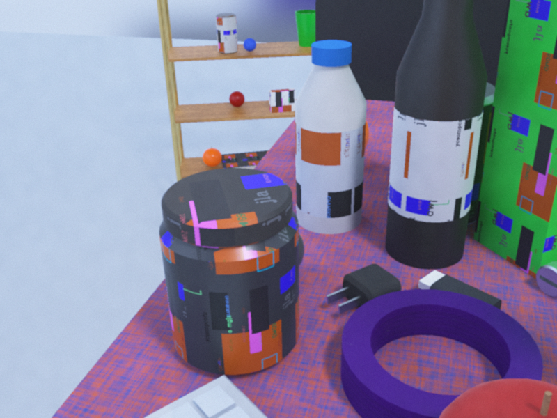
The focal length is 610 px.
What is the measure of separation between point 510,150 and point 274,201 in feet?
0.648

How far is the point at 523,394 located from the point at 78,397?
0.780ft

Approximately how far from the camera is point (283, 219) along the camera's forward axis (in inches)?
12.86

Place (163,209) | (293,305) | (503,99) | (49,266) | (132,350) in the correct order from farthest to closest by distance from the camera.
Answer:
(49,266) → (503,99) → (132,350) → (293,305) → (163,209)

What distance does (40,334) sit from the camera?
1.760 m

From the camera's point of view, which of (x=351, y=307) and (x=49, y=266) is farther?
(x=49, y=266)

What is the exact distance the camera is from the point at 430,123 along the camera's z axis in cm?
40.1

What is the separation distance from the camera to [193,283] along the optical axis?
1.069 feet

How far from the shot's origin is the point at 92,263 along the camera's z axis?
2.089 meters

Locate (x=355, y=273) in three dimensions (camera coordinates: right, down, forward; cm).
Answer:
(5.2, 4.4, 41.3)

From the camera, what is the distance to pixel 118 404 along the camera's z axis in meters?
0.340

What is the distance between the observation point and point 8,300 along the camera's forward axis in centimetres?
191.0

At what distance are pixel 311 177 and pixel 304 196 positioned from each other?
0.065 feet

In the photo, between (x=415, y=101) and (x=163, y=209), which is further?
(x=415, y=101)

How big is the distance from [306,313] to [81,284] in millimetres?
1711

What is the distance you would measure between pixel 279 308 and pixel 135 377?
0.316ft

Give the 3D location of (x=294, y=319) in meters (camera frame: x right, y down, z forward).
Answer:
(0.010, 0.066, 0.362)

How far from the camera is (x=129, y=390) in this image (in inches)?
13.75

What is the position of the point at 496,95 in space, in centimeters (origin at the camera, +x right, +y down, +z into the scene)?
(15.4, -8.0, 43.1)

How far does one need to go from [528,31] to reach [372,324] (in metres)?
0.214

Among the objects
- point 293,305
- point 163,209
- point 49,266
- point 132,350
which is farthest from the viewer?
point 49,266

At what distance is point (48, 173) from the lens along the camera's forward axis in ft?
9.118

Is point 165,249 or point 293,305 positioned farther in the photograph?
point 293,305
